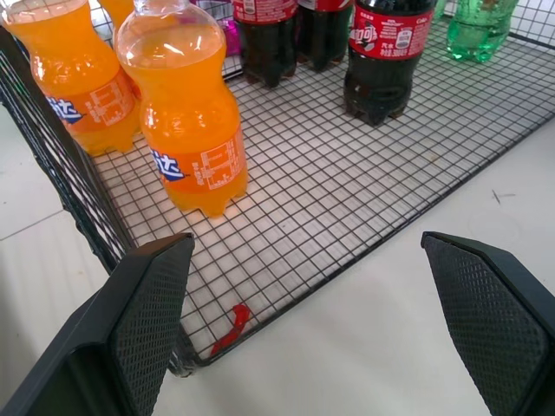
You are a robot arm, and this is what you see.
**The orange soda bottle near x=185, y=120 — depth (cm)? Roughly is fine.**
20 cm

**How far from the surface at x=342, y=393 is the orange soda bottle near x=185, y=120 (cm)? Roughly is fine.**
17 cm

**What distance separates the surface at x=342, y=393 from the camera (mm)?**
177 mm

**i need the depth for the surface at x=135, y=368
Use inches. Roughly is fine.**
3 in

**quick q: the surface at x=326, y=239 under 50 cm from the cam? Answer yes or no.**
yes

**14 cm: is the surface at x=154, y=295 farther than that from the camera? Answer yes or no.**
no

